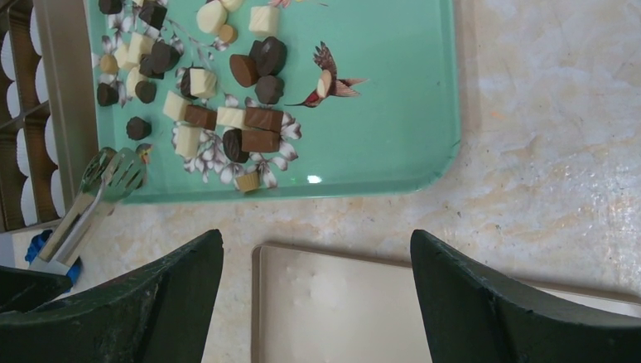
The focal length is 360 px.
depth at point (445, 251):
0.113 m
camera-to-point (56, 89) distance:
0.455 m
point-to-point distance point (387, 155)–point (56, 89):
0.430 m
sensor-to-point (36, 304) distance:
0.333 m
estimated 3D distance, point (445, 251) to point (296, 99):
0.257 m
